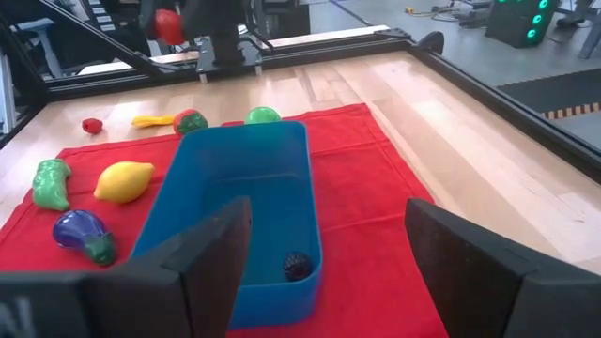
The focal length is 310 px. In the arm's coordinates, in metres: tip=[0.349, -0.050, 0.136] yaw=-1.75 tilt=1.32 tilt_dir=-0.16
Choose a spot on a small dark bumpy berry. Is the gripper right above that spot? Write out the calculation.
Small dark bumpy berry: pixel (297, 263)
Going straight down, the gripper lands: below the image
Error right in the image ≈ -0.022 m
Error up in the image ≈ 0.078 m
Image right, in the arm's axes = (cos(yaw), sin(yaw)) = (cos(-1.75), sin(-1.75)) = (-0.178, -0.984)
Image up, in the arm's axes = (-sin(yaw), cos(yaw)) = (0.984, -0.178)
Move = error right × image right + error up × image up = -0.022 × (-0.178, -0.984) + 0.078 × (0.984, -0.178) = (0.081, 0.008) m
Target = tip + move = (0.349, -0.050) + (0.081, 0.008) = (0.430, -0.042) m
Distance to move = √(0.081² + 0.008²) = 0.081 m
Lined up (within 0.02 m)? 0.081 ≥ 0.02, so no
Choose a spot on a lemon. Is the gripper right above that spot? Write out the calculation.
Lemon: pixel (124, 179)
Going straight down, the gripper lands: below the image
Error right in the image ≈ -0.204 m
Error up in the image ≈ 0.178 m
Image right, in the arm's axes = (cos(yaw), sin(yaw)) = (cos(-1.75), sin(-1.75)) = (-0.178, -0.984)
Image up, in the arm's axes = (-sin(yaw), cos(yaw)) = (0.984, -0.178)
Move = error right × image right + error up × image up = -0.204 × (-0.178, -0.984) + 0.178 × (0.984, -0.178) = (0.211, 0.169) m
Target = tip + move = (0.349, -0.050) + (0.211, 0.169) = (0.560, 0.119) m
Distance to move = √(0.211² + 0.169²) = 0.270 m
Lined up (within 0.02 m)? 0.270 ≥ 0.02, so no
